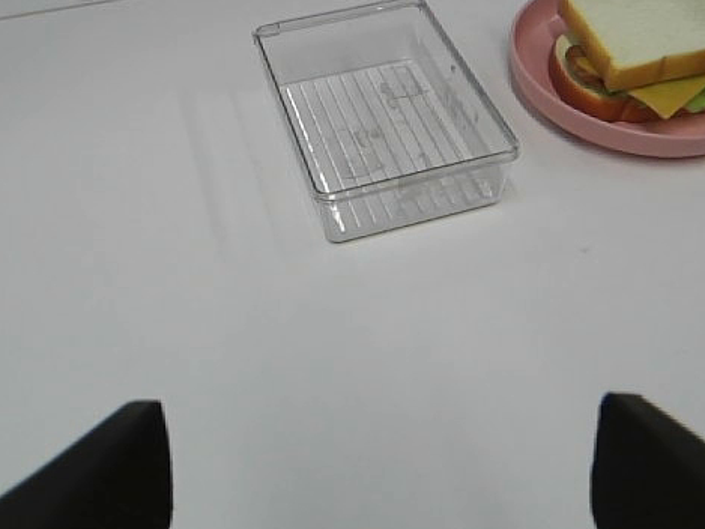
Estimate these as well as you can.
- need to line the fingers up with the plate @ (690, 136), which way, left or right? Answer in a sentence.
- Compared with the jaws, the plate @ (690, 136) is off to the right.
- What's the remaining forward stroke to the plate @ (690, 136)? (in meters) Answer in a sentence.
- Looking down the gripper's axis, the fingertips are behind the plate @ (690, 136) by 0.390m.
